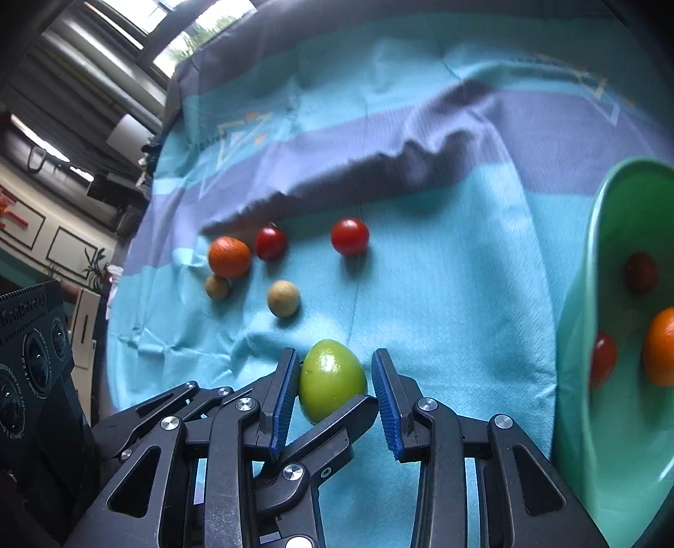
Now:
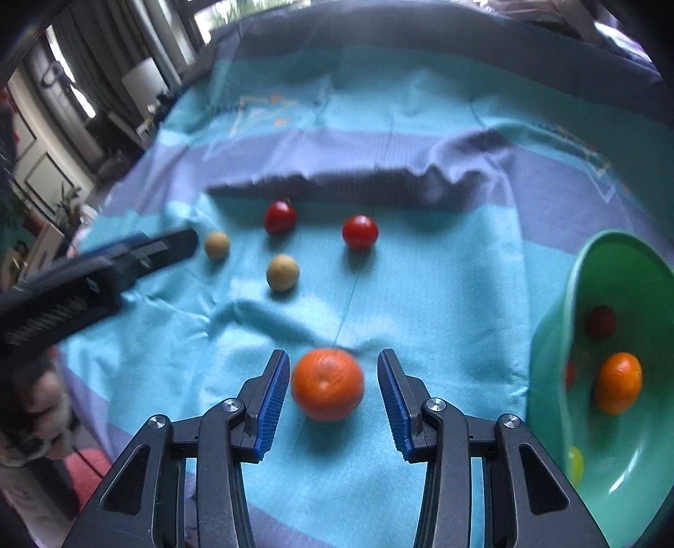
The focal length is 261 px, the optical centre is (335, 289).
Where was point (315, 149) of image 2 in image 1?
[295, 157]
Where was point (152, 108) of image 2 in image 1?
[142, 161]
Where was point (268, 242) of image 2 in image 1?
[266, 270]
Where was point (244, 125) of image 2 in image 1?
[228, 153]
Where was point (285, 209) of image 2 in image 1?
[272, 233]
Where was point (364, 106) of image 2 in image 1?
[334, 97]
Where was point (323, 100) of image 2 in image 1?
[295, 104]
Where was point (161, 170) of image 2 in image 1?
[164, 219]
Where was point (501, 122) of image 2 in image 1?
[476, 68]
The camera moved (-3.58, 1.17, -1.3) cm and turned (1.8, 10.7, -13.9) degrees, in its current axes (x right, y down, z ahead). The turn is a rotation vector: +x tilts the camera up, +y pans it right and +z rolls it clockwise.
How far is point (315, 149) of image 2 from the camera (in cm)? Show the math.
Match in image 1: (295, 157)
Lens distortion: too large to triangulate
Depth ≈ 27.9 cm
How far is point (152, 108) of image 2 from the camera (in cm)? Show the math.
Match in image 1: (142, 161)
Lens distortion: too large to triangulate
Depth ≈ 44.7 cm
